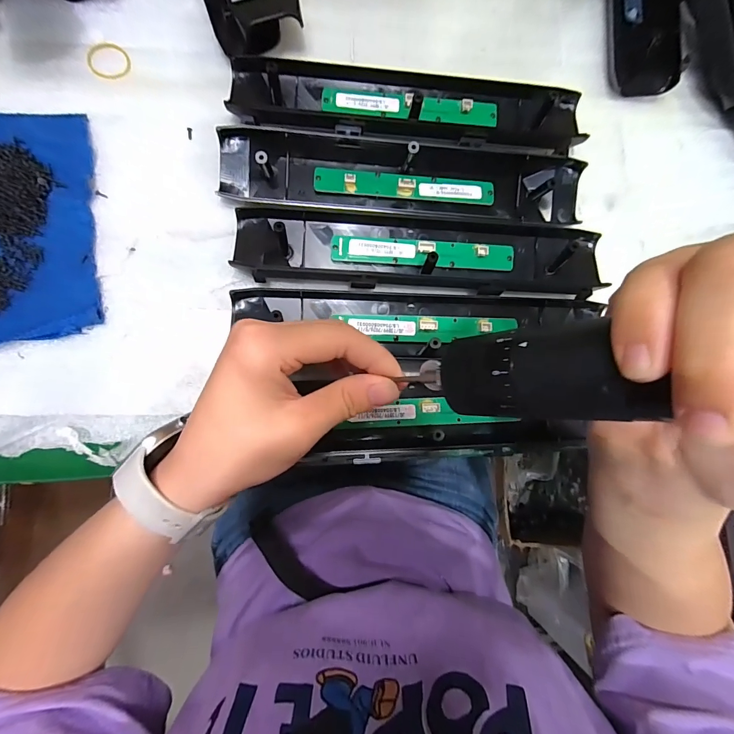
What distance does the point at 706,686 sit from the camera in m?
0.202

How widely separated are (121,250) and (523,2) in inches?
15.72

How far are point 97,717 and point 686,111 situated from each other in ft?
2.043

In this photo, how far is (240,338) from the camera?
162mm

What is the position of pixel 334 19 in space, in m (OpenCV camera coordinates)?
(-0.027, -0.284, 0.304)

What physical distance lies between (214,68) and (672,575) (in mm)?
460

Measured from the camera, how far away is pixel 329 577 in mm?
324

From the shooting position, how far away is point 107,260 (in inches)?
10.49

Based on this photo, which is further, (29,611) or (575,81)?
(575,81)

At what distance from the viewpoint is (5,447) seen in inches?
9.79

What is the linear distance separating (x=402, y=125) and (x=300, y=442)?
0.244 meters

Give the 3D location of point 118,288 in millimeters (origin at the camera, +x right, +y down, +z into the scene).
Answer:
(-178, -56, 266)

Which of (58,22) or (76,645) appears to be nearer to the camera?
(76,645)

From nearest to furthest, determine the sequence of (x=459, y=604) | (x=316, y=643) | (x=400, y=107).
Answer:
(x=316, y=643), (x=459, y=604), (x=400, y=107)

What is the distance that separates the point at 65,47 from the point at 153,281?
194mm

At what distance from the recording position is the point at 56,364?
257mm

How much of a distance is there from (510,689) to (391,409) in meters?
0.170

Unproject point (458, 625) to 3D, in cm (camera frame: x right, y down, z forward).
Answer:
(6.1, 17.1, 24.6)

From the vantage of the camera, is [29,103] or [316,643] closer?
[316,643]

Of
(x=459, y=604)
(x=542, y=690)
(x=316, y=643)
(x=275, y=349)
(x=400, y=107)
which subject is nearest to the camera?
(x=275, y=349)

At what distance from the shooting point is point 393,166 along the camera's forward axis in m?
0.289

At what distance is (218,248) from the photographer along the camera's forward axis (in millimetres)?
275

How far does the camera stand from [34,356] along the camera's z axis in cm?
25.7
